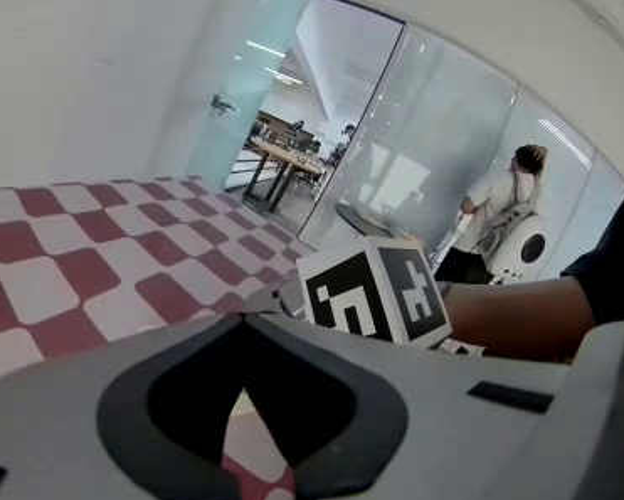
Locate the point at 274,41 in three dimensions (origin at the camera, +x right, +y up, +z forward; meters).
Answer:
(-0.210, 1.649, 1.584)

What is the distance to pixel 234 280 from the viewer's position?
1.399ft

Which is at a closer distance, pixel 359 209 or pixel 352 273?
pixel 352 273

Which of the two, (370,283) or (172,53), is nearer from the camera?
(370,283)

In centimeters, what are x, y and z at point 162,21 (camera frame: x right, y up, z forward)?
(-60.5, 98.7, 67.9)

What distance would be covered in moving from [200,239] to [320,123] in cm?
261.8

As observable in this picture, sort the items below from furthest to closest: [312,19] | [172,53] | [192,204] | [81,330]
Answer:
[312,19]
[172,53]
[192,204]
[81,330]

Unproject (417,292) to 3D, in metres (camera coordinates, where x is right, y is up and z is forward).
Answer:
(0.061, -0.025, 0.153)

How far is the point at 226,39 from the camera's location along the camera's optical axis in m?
1.119

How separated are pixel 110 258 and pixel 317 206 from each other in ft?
7.019

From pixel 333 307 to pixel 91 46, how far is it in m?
1.123

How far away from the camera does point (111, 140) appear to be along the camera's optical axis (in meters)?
0.852

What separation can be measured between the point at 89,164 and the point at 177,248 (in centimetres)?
93.3

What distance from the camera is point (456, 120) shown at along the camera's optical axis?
77.71 inches

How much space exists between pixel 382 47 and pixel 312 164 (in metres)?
1.478

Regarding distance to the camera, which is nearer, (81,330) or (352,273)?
(352,273)

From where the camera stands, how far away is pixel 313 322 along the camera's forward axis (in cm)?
16.8

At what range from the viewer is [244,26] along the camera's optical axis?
1.181 meters

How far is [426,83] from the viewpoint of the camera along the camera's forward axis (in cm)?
188.5

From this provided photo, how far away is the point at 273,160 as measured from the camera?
135.23 inches

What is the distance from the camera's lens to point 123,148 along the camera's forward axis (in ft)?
3.126

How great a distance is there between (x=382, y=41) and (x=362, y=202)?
1520mm

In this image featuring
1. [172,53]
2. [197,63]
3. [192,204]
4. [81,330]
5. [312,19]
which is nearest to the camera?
[81,330]
